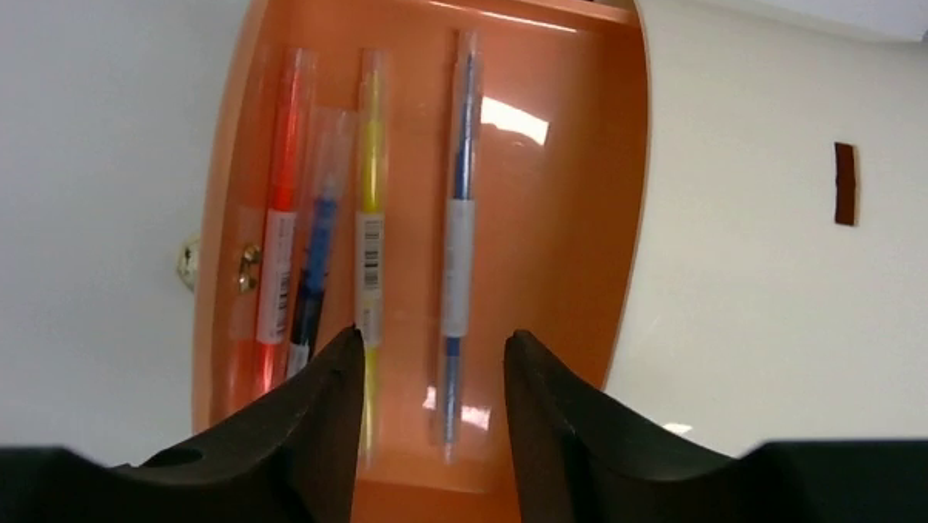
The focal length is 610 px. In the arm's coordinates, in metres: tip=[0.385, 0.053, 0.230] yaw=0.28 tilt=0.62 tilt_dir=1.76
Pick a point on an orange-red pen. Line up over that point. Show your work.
Orange-red pen: pixel (299, 64)
Spot straight below the gripper: (423, 270)
Error right in the image ≈ -0.039 m
Error up in the image ≈ 0.070 m
Image right, in the arm's axes = (cos(yaw), sin(yaw)) = (cos(0.28), sin(0.28)) = (0.961, 0.276)
Image up, in the arm's axes = (-sin(yaw), cos(yaw)) = (-0.276, 0.961)
Move = error right × image right + error up × image up = -0.039 × (0.961, 0.276) + 0.070 × (-0.276, 0.961) = (-0.057, 0.057) m
Target = tip + move = (0.385, 0.053) + (-0.057, 0.057) = (0.328, 0.110) m
Length of the move = √((-0.057)² + 0.057²) = 0.081 m
Lined up before moving (within 0.02 m)? 0.081 ≥ 0.02, so no
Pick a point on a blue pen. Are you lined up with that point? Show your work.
Blue pen: pixel (460, 213)
Spot straight below the gripper: (423, 270)
Error right in the image ≈ 0.012 m
Error up in the image ≈ 0.020 m
Image right, in the arm's axes = (cos(yaw), sin(yaw)) = (cos(0.28), sin(0.28)) = (0.961, 0.276)
Image up, in the arm's axes = (-sin(yaw), cos(yaw)) = (-0.276, 0.961)
Move = error right × image right + error up × image up = 0.012 × (0.961, 0.276) + 0.020 × (-0.276, 0.961) = (0.006, 0.023) m
Target = tip + move = (0.385, 0.053) + (0.006, 0.023) = (0.391, 0.076) m
Length of the move = √(0.006² + 0.023²) = 0.024 m
Lined up (within 0.02 m)? 0.024 ≥ 0.02, so no
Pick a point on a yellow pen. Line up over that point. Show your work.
Yellow pen: pixel (370, 156)
Spot straight below the gripper: (423, 270)
Error right in the image ≈ -0.018 m
Error up in the image ≈ 0.039 m
Image right, in the arm's axes = (cos(yaw), sin(yaw)) = (cos(0.28), sin(0.28)) = (0.961, 0.276)
Image up, in the arm's axes = (-sin(yaw), cos(yaw)) = (-0.276, 0.961)
Move = error right × image right + error up × image up = -0.018 × (0.961, 0.276) + 0.039 × (-0.276, 0.961) = (-0.028, 0.033) m
Target = tip + move = (0.385, 0.053) + (-0.028, 0.033) = (0.357, 0.086) m
Length of the move = √((-0.028)² + 0.033²) = 0.043 m
Lined up before moving (within 0.02 m)? 0.043 ≥ 0.02, so no
